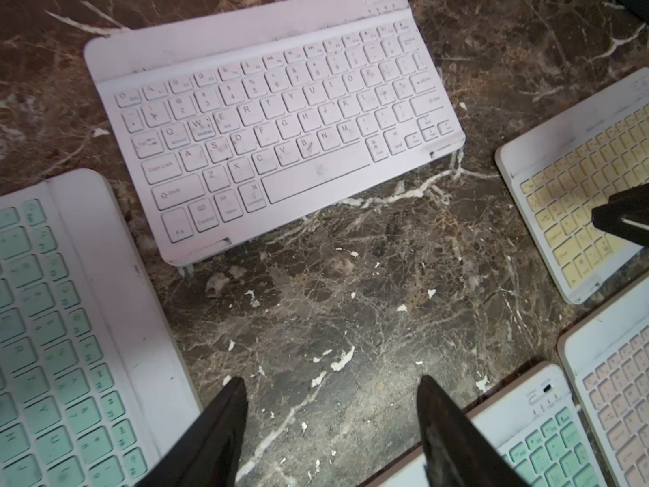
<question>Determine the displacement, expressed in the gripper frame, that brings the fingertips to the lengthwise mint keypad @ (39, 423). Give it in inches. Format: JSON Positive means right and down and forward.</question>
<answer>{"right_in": -6.3, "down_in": 2.6, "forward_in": 1.1}</answer>
